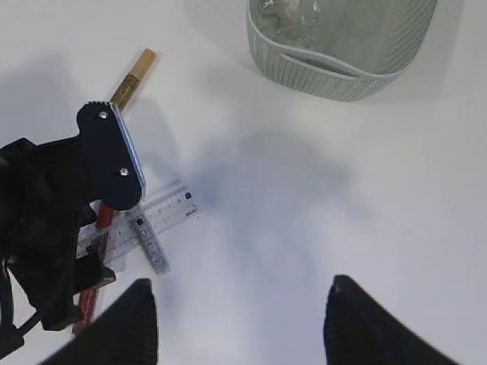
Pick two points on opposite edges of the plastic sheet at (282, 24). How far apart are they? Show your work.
Physical span ≈ 5.5 cm
Endpoints: (262, 24), (317, 24)
Apparent span = 317 - 262 = 55 px
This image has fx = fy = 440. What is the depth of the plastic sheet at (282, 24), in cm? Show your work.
Distance = focal length * physical span / apparent span = 440 * 5.5 / 55 = 44.0 cm
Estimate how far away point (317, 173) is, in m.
0.432
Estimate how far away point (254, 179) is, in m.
0.427
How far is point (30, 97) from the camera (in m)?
0.431
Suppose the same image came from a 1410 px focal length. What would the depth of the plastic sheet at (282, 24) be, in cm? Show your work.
Distance = focal length * physical span / apparent span = 1410 * 5.5 / 55 = 141.0 cm
